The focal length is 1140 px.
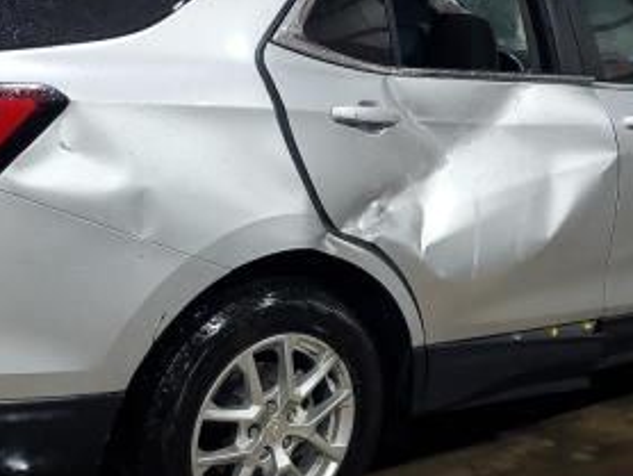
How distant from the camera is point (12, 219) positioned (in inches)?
88.3

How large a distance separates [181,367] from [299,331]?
0.32 meters

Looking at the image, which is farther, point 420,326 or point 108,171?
point 420,326

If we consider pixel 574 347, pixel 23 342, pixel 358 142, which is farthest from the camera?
pixel 574 347

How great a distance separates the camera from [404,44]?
2938 mm

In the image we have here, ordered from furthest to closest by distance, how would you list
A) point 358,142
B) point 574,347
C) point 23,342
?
point 574,347 → point 358,142 → point 23,342

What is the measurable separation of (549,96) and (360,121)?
2.33 feet

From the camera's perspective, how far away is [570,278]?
3268 millimetres

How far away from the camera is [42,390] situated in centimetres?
235

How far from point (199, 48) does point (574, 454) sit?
1931mm

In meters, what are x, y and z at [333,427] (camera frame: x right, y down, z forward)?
(0.04, 0.47, 2.86)

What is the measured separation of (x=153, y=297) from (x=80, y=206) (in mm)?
262

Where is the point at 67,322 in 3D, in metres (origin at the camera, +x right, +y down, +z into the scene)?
(-0.51, 0.17, 2.34)

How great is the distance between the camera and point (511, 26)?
129 inches

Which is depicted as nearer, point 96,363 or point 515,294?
point 96,363

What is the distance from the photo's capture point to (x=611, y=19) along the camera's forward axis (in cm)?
344

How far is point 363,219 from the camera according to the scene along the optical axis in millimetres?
2751

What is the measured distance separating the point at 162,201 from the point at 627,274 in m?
1.65

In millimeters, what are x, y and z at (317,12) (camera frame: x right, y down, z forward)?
(3, -543, 2724)

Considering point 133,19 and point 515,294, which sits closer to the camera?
point 133,19

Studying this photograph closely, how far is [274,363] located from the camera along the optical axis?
2.74m

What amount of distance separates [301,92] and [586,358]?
1.33 metres

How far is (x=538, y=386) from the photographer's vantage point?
3325mm
